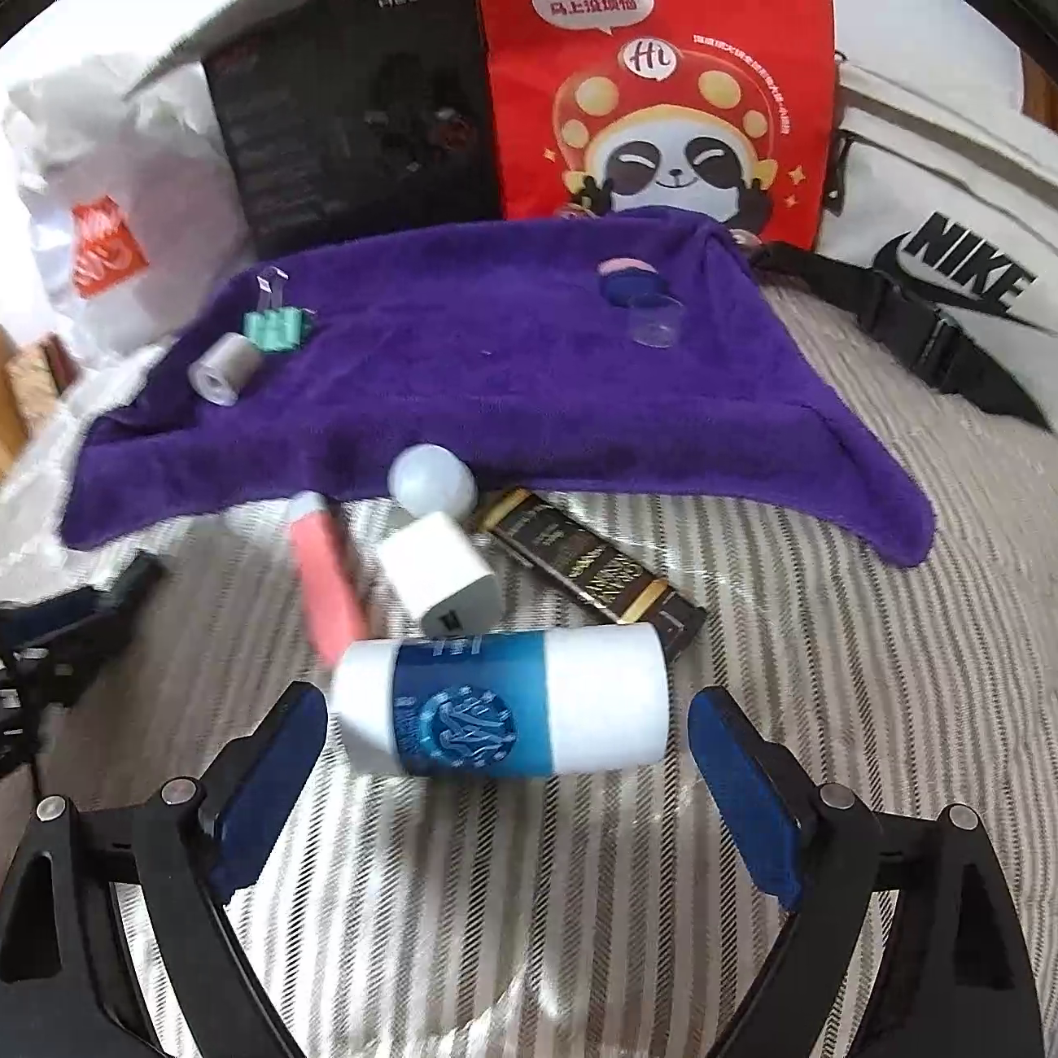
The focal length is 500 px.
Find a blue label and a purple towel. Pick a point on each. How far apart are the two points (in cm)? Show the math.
Blue label: pixel (468, 699), depth ≈ 10.2 cm
Purple towel: pixel (478, 339), depth ≈ 23.9 cm
Gap in the image plane ≈ 14.0 cm
Depth gap = 23.9 - 10.2 = 13.7 cm
Distance = sqrt(gap in the image plane^2 + depth gap^2) = sqrt(14.0^2 + 13.7^2) = 19.6 cm
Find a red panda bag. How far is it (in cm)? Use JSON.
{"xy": [640, 137], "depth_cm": 22.7}
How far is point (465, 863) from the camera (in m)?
0.109
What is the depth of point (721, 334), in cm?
21.9
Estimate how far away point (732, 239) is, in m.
0.240
